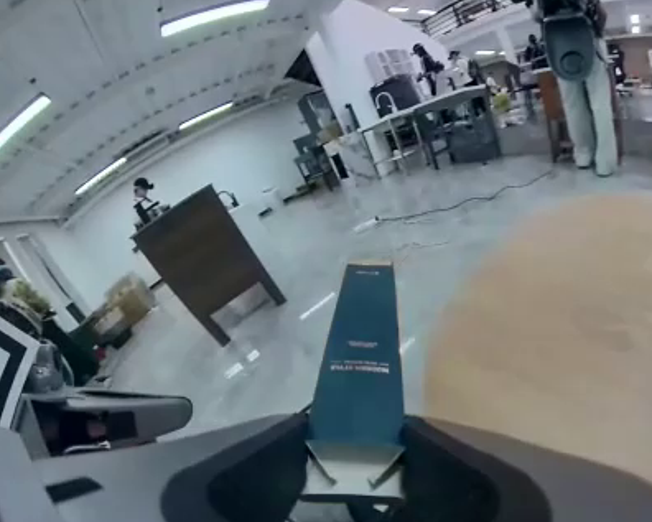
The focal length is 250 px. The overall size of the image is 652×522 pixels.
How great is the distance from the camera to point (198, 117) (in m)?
4.467

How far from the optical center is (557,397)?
98 millimetres

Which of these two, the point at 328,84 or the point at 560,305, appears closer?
the point at 560,305

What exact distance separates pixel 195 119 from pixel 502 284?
5788 mm

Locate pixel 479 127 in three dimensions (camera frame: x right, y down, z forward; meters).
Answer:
(1.542, -1.442, 2.196)

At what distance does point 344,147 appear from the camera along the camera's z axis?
3.622m

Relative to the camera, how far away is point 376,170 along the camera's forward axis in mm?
3678

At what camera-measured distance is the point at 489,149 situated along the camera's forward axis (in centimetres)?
218.2

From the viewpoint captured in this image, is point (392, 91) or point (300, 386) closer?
point (300, 386)

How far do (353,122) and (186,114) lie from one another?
320.8 cm

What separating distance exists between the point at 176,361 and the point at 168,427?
5.594 ft

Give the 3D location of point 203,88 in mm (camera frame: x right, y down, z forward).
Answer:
(-2183, -3062, 3875)

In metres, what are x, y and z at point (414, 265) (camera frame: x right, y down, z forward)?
(0.417, 0.018, 1.139)

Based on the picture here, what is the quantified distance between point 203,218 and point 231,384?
2.559ft

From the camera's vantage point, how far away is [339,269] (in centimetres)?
147.8

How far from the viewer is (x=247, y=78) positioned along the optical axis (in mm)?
4262

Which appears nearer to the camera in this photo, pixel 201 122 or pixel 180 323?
pixel 180 323

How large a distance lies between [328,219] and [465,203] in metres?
1.420

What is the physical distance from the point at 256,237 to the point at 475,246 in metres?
2.258

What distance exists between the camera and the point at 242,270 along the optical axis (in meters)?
1.288

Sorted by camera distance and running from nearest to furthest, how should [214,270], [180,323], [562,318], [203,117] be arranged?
[562,318]
[214,270]
[180,323]
[203,117]

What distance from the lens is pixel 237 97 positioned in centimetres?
479.5

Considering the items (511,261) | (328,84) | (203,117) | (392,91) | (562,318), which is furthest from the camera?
(203,117)
